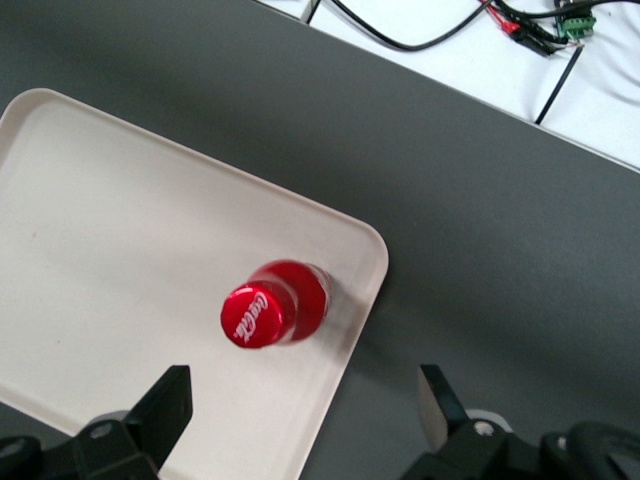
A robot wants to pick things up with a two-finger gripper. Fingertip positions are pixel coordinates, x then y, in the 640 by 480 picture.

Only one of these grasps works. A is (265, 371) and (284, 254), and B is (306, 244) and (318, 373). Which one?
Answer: A

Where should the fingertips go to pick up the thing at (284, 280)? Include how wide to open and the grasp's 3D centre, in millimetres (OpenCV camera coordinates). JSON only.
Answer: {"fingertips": [[256, 259], [303, 345]], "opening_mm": 58, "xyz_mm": [-26, 36, 227]}

